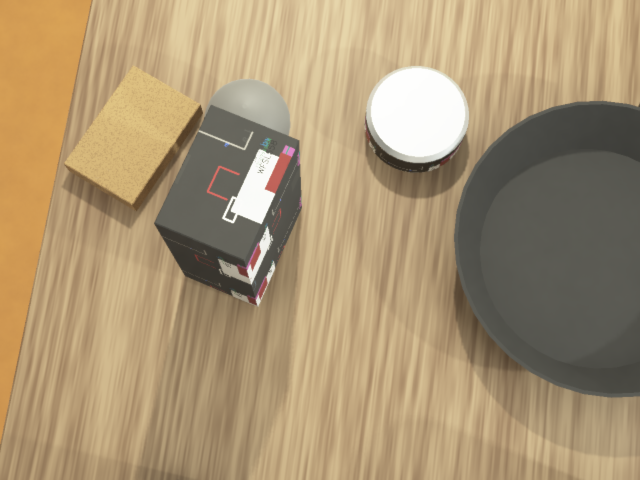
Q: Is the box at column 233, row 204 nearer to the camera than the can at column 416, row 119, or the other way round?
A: the box
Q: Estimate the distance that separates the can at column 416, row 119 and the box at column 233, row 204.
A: 0.222 m
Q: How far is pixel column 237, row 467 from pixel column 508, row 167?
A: 0.329 m
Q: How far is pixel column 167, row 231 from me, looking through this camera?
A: 0.670 m
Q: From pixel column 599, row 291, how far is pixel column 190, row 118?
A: 0.366 m
